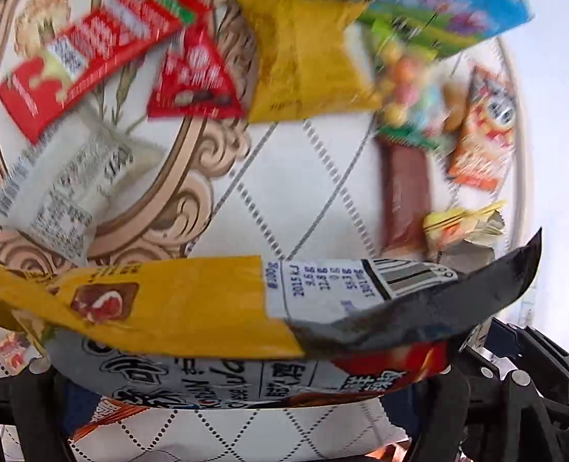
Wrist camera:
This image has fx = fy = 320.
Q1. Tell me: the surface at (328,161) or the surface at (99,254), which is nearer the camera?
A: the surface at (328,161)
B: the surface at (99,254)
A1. B

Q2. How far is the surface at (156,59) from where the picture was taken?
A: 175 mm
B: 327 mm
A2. A

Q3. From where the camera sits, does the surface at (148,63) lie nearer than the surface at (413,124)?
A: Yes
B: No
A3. A

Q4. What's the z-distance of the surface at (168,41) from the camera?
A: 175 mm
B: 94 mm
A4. A

